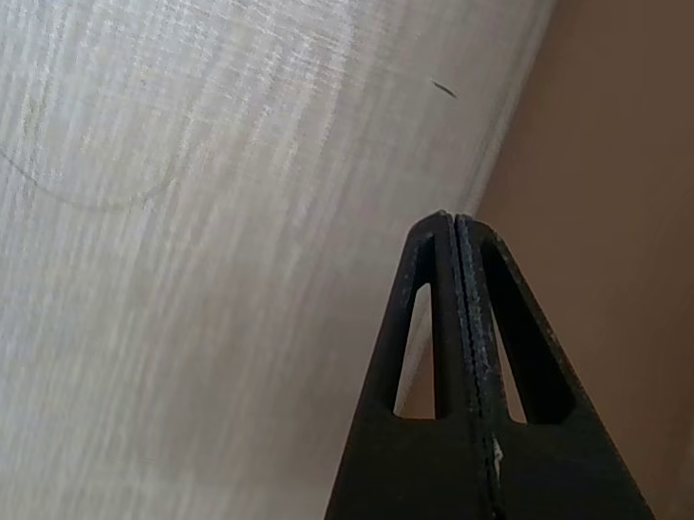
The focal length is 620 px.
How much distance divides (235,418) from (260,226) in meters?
0.080

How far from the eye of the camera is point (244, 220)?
220 millimetres

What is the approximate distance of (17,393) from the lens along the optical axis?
0.720 feet

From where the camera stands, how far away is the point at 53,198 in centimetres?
20.0

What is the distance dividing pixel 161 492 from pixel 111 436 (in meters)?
0.034

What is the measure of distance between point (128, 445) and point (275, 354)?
0.210ft

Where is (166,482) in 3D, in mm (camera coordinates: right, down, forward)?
(-71, 88, 249)

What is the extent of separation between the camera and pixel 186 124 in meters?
0.203

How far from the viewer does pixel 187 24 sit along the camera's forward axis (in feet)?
0.628

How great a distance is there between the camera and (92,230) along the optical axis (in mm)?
206

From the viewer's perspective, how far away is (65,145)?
0.640 ft

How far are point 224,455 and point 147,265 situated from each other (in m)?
0.087

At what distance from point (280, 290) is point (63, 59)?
0.337 ft

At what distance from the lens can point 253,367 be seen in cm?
24.2

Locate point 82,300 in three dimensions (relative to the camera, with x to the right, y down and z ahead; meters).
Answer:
(-0.088, 0.014, 0.214)

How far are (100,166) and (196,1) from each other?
0.059m

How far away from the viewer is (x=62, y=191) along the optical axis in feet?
0.654

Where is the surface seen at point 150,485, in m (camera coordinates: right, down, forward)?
(-0.076, 0.088, 0.248)
